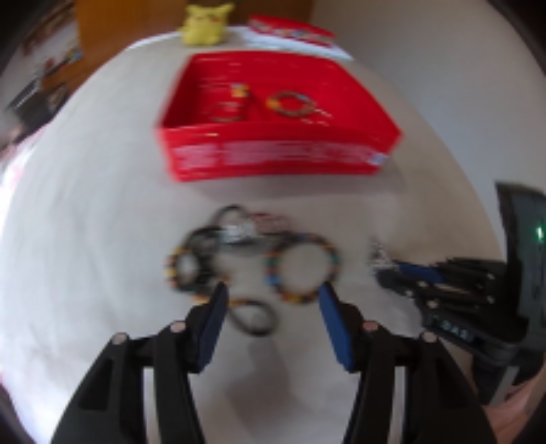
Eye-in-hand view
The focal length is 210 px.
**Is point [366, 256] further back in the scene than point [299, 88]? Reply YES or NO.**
NO.

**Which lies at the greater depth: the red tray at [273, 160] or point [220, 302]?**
Between the red tray at [273, 160] and point [220, 302], the one lying at greater depth is the red tray at [273, 160].

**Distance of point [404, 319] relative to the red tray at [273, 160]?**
distance from the red tray at [273, 160] to point [404, 319] is roughly 20.4cm

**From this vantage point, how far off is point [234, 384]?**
The distance from the camera to point [234, 384] is 12.5cm.

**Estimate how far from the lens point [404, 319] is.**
In camera coordinates, point [404, 319] has a depth of 16.4cm.

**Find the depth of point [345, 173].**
From the lens, point [345, 173] is about 22.8cm away.

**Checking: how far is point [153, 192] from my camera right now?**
Relative to the camera, point [153, 192] sits at a depth of 18.5cm.

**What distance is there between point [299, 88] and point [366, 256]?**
A straight line from point [299, 88] to point [366, 256] would be 31.5cm long.

